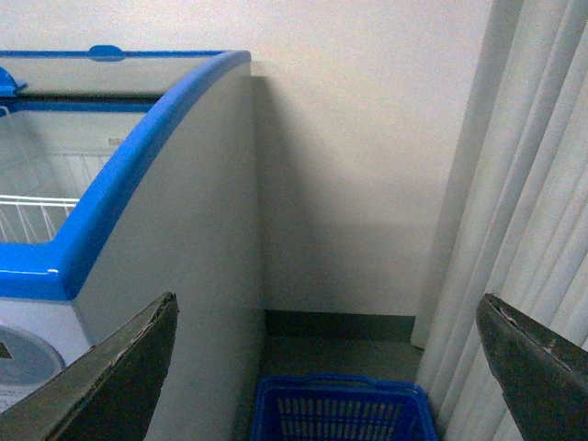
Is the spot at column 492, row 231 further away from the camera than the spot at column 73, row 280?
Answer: yes
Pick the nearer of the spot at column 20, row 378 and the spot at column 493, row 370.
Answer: spot at column 493, row 370
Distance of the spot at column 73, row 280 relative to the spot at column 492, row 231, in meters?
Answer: 0.536
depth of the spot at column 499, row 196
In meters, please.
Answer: 0.527
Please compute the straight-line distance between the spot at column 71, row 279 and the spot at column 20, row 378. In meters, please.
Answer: 0.117
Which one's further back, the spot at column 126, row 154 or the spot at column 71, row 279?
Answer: spot at column 126, row 154
